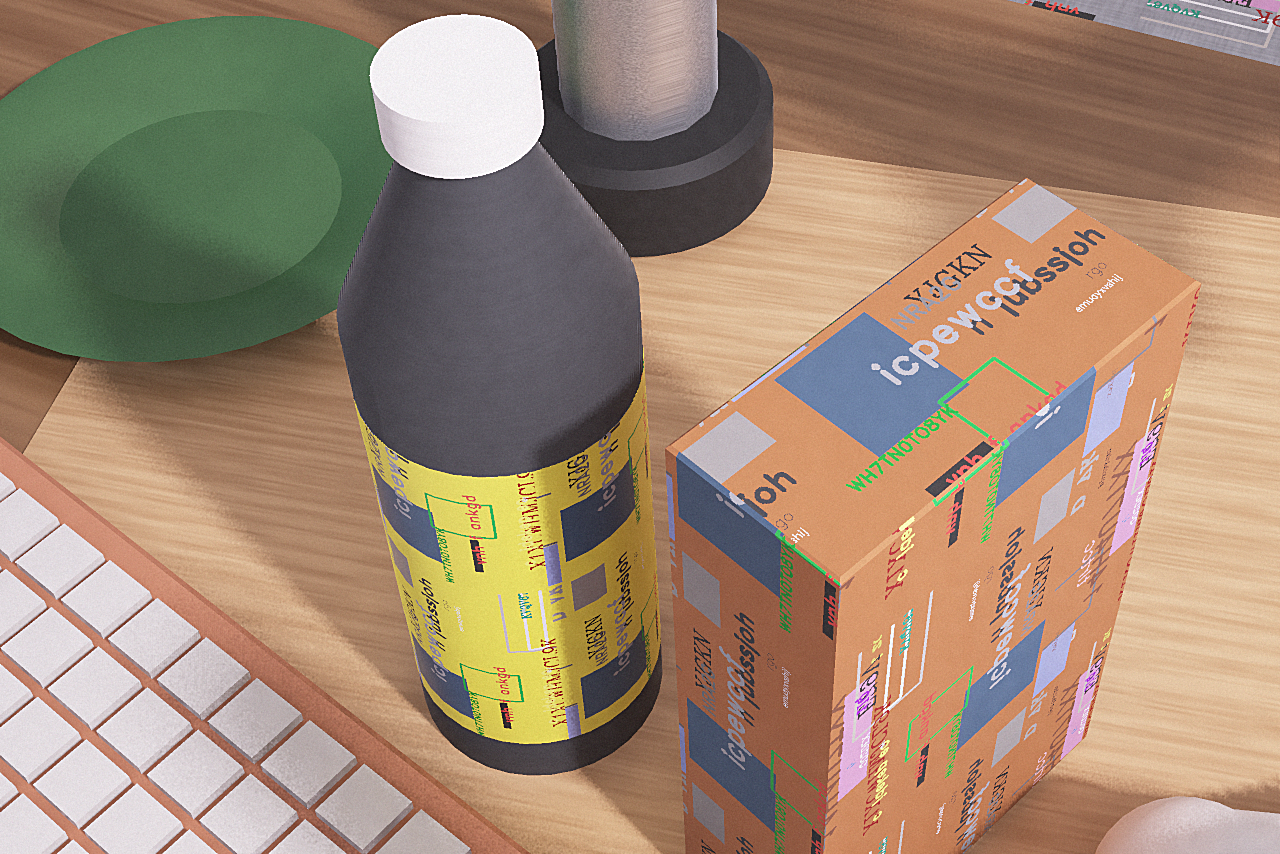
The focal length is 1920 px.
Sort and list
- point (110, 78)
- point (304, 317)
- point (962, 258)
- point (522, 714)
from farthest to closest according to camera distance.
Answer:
point (110, 78)
point (304, 317)
point (522, 714)
point (962, 258)

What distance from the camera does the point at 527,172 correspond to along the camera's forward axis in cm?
35.2

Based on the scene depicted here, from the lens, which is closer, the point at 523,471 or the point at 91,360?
the point at 523,471

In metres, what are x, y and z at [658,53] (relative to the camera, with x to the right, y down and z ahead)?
(0.005, -0.106, 0.543)

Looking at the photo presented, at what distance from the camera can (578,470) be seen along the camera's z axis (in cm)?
38.7

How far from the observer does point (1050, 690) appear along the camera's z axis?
0.426 m

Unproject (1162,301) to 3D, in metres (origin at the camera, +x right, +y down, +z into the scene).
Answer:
(0.094, -0.023, 0.346)

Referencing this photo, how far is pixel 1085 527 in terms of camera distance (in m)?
0.380

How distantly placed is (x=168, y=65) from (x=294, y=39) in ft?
0.139

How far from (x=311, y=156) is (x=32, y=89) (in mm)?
96

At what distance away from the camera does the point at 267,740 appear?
459 mm

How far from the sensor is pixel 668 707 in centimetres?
48.0

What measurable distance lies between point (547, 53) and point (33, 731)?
0.848 feet

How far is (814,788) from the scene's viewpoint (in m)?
0.363

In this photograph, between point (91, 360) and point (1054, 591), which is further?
point (91, 360)

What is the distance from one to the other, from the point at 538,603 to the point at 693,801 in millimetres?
55

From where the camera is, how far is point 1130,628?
1.606 ft
